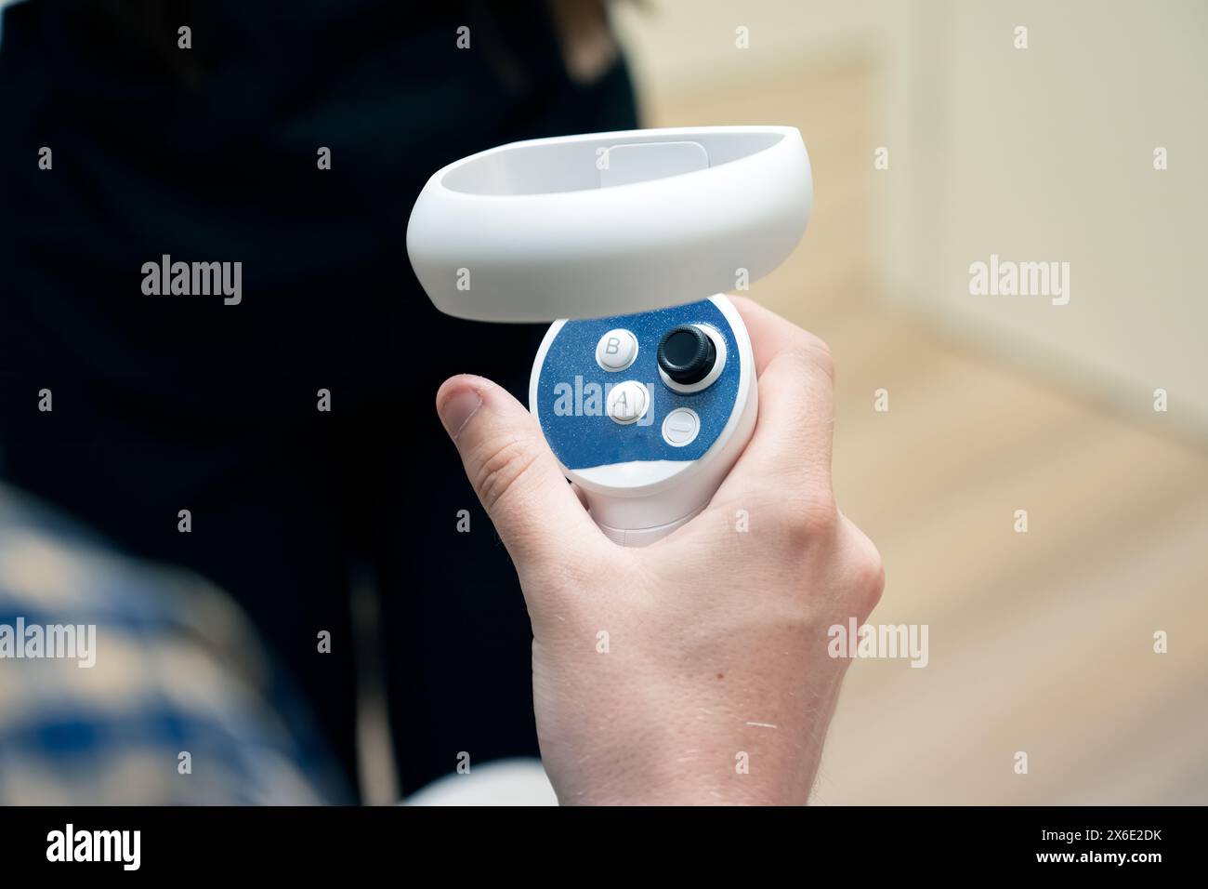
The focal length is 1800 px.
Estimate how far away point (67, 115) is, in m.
0.555
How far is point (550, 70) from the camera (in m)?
0.578
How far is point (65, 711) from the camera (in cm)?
50.9
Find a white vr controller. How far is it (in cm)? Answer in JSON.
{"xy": [624, 294], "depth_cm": 39.6}
